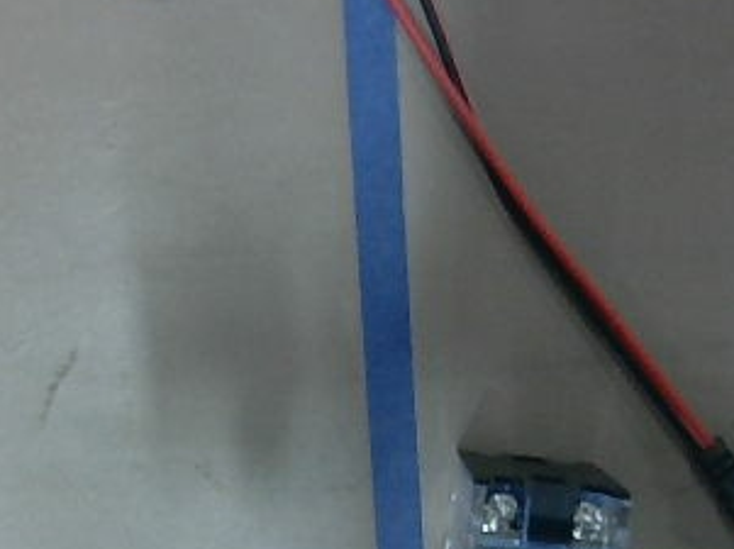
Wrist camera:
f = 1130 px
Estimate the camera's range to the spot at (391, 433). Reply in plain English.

The spot at (391, 433) appears at a camera distance of 24 cm.

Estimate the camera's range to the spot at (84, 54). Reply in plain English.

The spot at (84, 54) appears at a camera distance of 23 cm.

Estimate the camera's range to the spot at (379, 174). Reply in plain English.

The spot at (379, 174) appears at a camera distance of 23 cm.

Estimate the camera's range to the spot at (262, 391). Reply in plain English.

The spot at (262, 391) appears at a camera distance of 23 cm.

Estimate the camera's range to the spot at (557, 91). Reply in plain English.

The spot at (557, 91) appears at a camera distance of 23 cm.

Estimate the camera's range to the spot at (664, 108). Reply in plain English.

The spot at (664, 108) appears at a camera distance of 23 cm.

